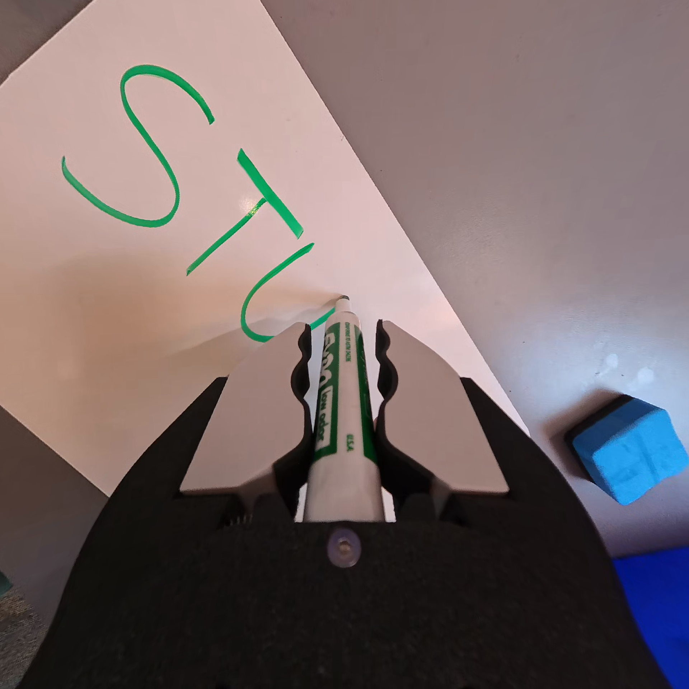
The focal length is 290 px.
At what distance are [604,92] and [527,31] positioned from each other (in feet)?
0.166

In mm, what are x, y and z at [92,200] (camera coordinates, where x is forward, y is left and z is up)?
(140, 122, 70)

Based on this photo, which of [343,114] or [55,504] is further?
[55,504]

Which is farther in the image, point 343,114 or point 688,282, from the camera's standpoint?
point 688,282

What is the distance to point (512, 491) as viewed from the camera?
0.203 ft

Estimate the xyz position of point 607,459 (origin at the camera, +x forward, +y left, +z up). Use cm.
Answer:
(17.3, -15.7, -6.9)

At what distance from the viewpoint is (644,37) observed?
0.144 metres

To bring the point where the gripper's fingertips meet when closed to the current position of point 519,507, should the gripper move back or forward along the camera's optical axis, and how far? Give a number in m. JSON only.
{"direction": "back", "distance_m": 0.085}

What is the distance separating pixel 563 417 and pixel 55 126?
0.317 meters

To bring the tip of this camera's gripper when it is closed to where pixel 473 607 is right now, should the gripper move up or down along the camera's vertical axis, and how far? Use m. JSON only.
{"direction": "down", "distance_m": 0.047}

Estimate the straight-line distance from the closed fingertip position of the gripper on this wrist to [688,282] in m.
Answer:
0.212

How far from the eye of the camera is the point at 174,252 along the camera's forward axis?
5.84 inches

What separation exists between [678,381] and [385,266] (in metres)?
0.209

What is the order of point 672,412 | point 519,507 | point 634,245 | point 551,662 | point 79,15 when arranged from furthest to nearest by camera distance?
point 672,412
point 634,245
point 79,15
point 519,507
point 551,662

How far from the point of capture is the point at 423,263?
0.525 feet

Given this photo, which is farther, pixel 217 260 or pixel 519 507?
pixel 217 260

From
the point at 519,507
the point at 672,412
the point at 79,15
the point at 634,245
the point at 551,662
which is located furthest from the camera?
the point at 672,412

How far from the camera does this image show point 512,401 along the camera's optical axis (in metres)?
0.183

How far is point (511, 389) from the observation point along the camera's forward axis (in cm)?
18.1

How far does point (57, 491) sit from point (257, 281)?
0.174 m

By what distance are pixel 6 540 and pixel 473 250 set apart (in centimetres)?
32.7

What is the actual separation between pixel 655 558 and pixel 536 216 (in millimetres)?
269

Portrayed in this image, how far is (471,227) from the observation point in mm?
158

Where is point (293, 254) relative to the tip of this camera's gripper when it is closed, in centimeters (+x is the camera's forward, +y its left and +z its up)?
(0.9, 2.7, 3.9)

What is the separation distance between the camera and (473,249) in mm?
160

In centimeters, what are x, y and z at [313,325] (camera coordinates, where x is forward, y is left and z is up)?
(16.2, 1.8, 1.1)

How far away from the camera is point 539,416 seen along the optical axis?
18.7 centimetres
